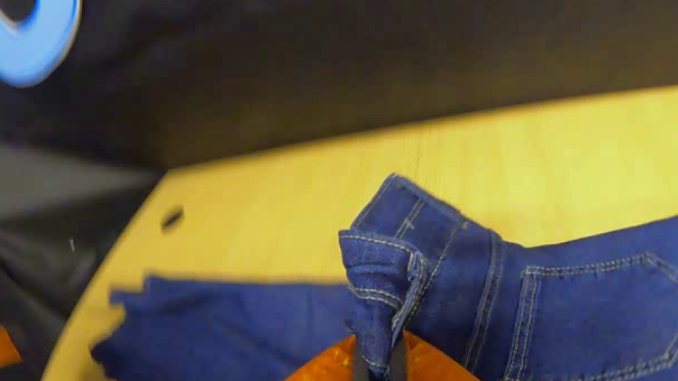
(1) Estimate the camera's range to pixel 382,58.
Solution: I'd say 362 mm.
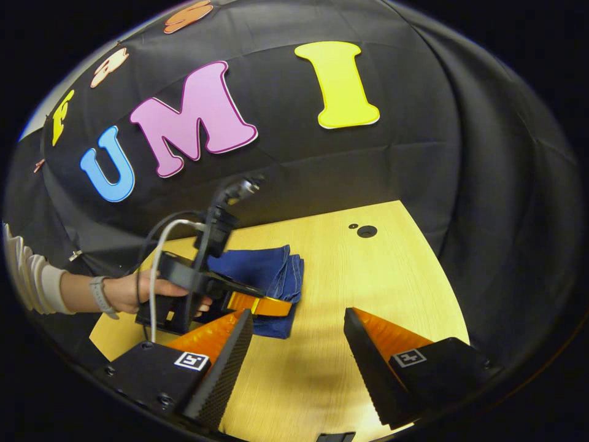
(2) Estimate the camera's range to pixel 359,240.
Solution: I'd say 491 mm.
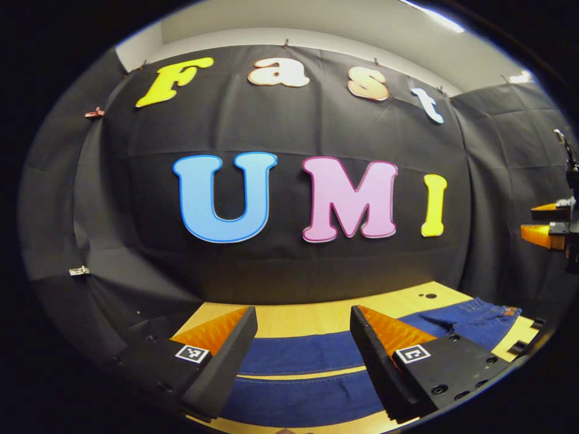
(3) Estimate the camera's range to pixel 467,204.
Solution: I'd say 655 mm.
